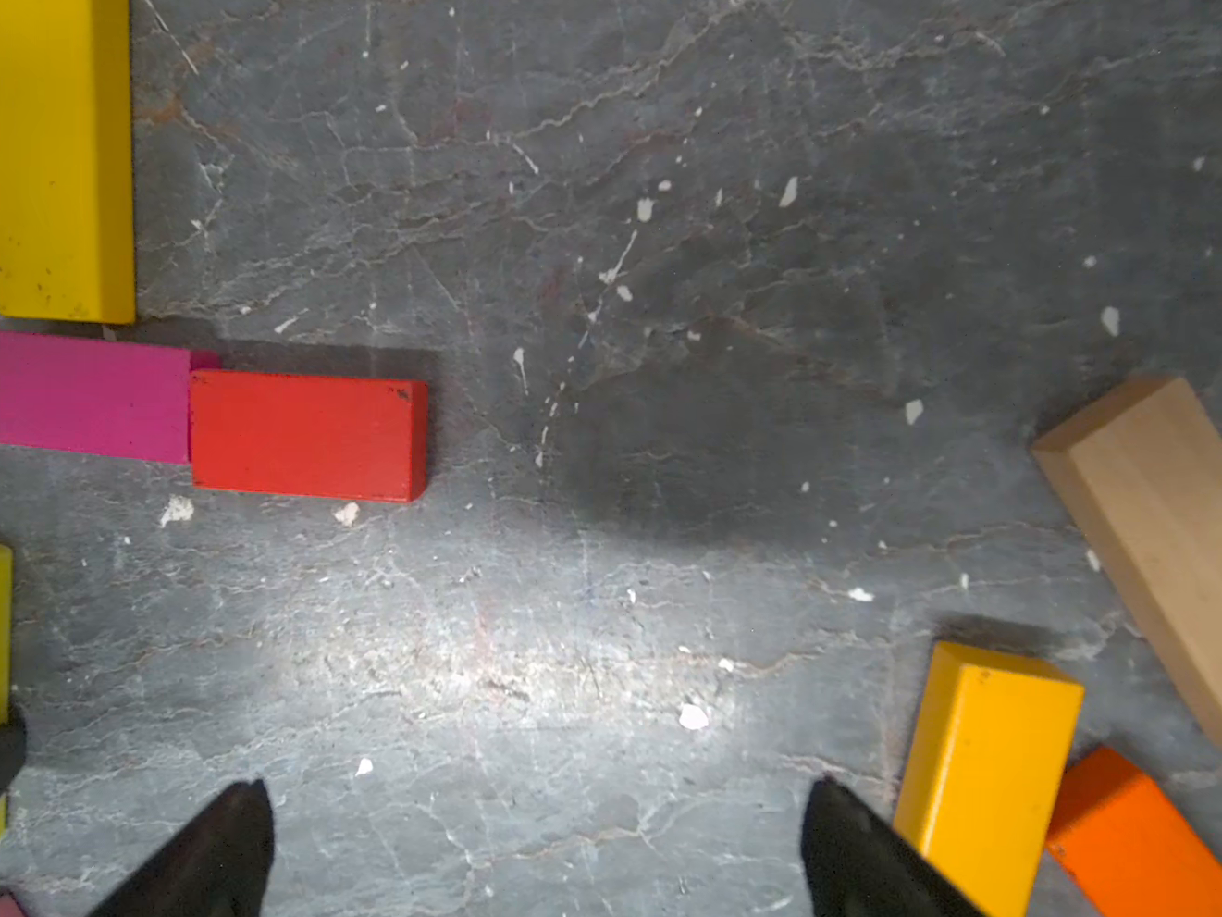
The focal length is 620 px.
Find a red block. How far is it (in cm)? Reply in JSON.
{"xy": [306, 433], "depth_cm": 16.0}
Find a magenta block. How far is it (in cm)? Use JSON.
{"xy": [85, 396], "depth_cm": 16.4}
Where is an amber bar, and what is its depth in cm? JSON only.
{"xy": [978, 783], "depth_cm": 15.7}
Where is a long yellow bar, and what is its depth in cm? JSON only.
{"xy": [61, 123], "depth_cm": 15.7}
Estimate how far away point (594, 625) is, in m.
0.175
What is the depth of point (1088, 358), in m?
0.158
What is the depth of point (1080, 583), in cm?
16.5
